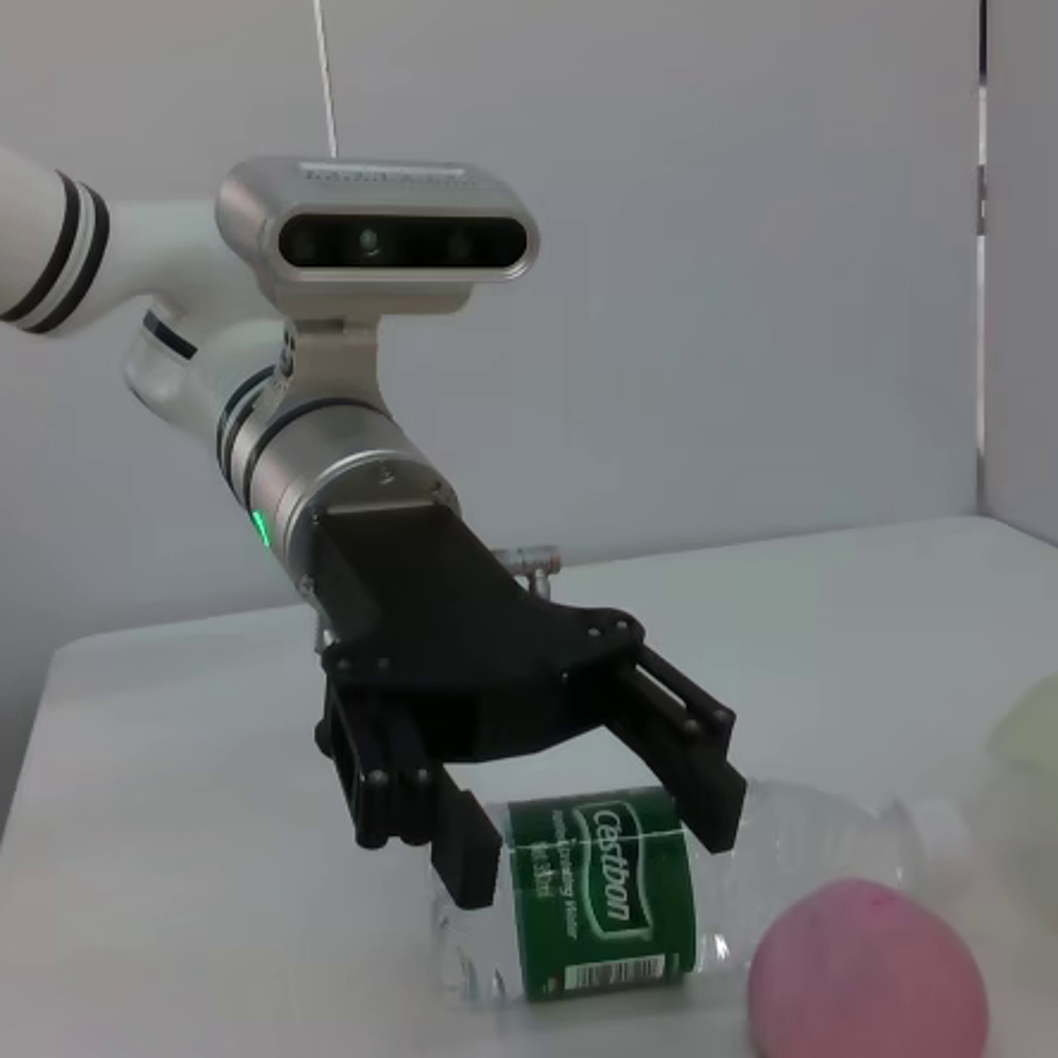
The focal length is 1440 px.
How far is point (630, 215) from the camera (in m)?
0.865
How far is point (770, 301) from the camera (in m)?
0.897
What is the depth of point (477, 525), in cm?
89.1
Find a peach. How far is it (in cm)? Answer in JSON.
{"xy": [868, 973], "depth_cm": 40.5}
